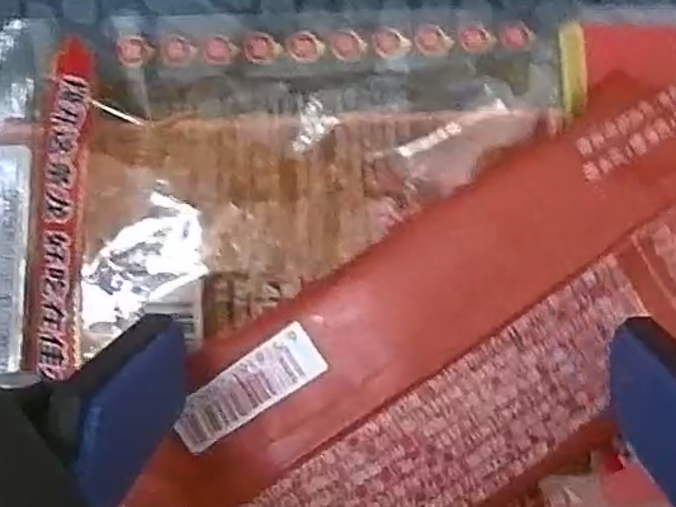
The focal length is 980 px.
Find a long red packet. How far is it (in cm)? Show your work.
Pixel: (370, 418)
Edge pixels: (403, 226), (564, 462)
Size in pixels = √((564 − 403)² + (462 − 226)²) = 286 px
Real size ≈ 5.0 cm
Depth = focal length × real size ÷ size in pixels = 980 × 5.0 ÷ 286 = 17.1 cm
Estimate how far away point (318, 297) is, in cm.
16.5
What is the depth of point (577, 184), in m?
0.176
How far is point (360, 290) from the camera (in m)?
0.166
